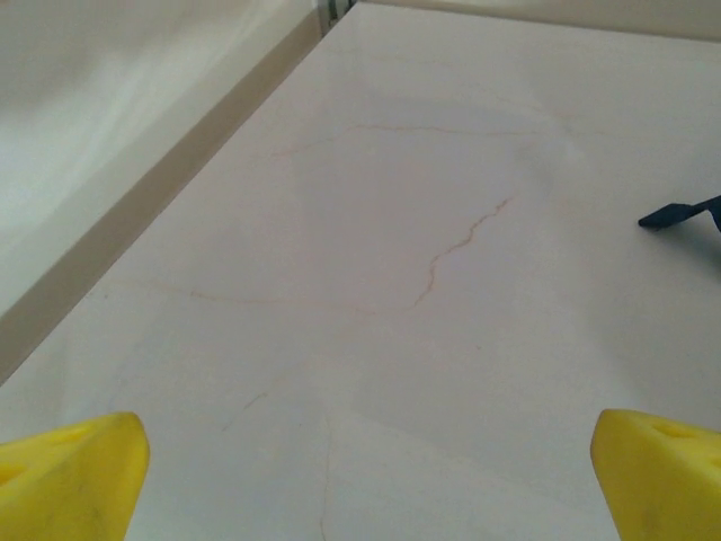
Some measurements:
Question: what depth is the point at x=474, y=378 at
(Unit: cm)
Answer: roughly 20.6 centimetres

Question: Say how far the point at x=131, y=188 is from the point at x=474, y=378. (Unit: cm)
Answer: roughly 26.1 centimetres

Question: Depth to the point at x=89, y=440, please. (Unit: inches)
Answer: roughly 3.1 inches

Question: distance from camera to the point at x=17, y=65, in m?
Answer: roughly 0.239 metres

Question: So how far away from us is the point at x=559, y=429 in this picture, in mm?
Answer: roughly 189 millimetres

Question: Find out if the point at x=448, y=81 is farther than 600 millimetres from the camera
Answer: no

